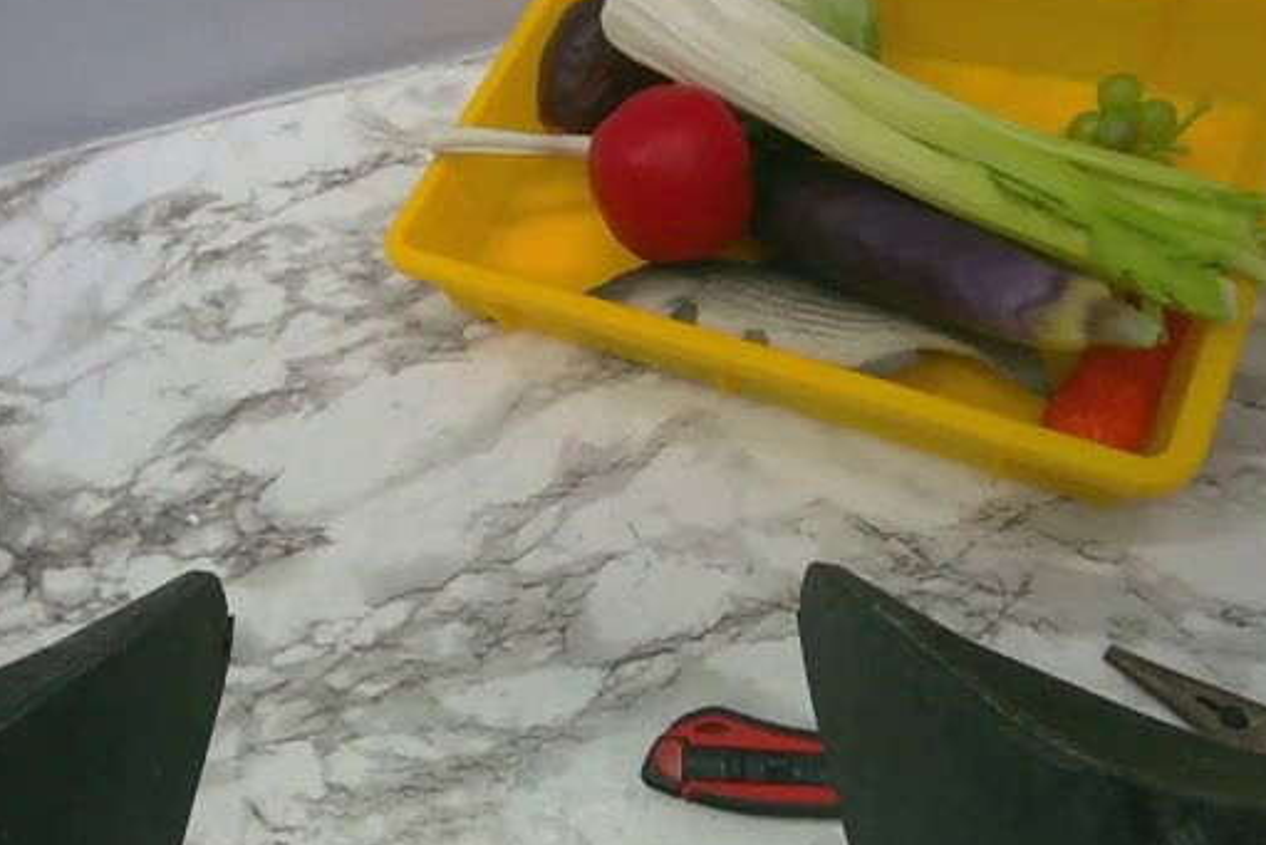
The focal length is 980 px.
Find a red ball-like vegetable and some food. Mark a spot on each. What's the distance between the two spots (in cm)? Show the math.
Red ball-like vegetable: at (672, 154), depth ≈ 41.8 cm
Food: at (771, 308), depth ≈ 44.4 cm
Difference across the image ≈ 7.9 cm
Depth difference = 44.4 − 41.8 = 2.6 cm
Total distance = √(difference across the image² + depth difference²) = √(7.9² + 2.6²) = 8.3 cm
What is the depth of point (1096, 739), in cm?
8.0
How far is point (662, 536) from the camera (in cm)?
45.4
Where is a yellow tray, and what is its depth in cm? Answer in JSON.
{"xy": [1019, 35], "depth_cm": 47.4}
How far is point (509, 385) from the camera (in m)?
0.514
